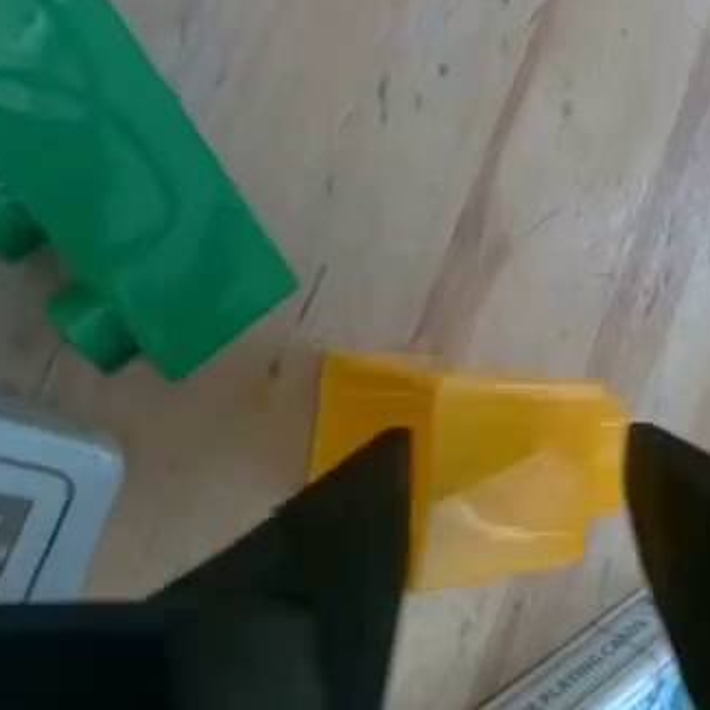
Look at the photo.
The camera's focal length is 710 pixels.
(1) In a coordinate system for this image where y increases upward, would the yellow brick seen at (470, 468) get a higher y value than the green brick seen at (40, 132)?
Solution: no
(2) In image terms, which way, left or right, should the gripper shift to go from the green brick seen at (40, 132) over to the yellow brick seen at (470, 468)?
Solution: right
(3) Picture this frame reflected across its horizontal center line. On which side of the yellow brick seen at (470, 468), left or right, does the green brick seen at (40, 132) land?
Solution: left
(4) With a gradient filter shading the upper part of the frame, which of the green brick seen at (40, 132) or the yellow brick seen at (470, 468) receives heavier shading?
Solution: the green brick
